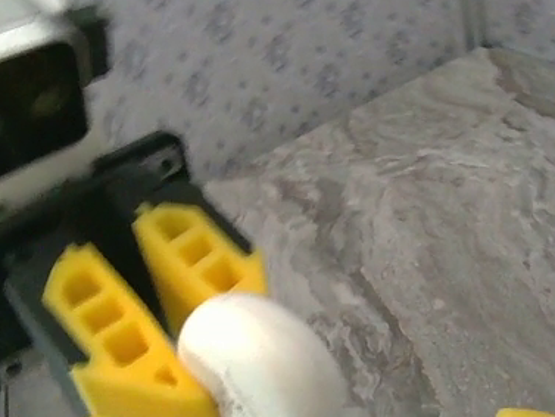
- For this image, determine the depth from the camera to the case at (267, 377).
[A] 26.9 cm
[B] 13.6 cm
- B
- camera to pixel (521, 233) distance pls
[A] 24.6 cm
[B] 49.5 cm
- B
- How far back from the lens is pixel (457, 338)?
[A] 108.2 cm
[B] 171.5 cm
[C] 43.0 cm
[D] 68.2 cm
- C
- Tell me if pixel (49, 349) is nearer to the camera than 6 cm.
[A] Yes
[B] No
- B
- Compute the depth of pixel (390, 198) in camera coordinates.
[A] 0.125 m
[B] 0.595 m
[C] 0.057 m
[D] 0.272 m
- B
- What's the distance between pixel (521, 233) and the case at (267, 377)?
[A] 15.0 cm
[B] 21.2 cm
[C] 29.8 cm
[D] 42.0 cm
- D
